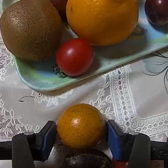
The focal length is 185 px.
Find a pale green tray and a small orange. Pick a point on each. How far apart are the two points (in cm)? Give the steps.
Pale green tray: pixel (42, 81), depth: about 17.1 cm
Small orange: pixel (80, 126), depth: about 13.1 cm
Gap in the image plane: about 4.8 cm
Depth gap = 17.1 - 13.1 = 4.0 cm
Total distance = sqrt(gap in the image plane^2 + depth gap^2) = sqrt(4.8^2 + 4.0^2) = 6.2 cm
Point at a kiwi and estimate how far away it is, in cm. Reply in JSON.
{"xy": [31, 27], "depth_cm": 15.1}
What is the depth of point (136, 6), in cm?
15.6
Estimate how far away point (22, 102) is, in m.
0.16
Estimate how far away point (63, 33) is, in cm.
18.7
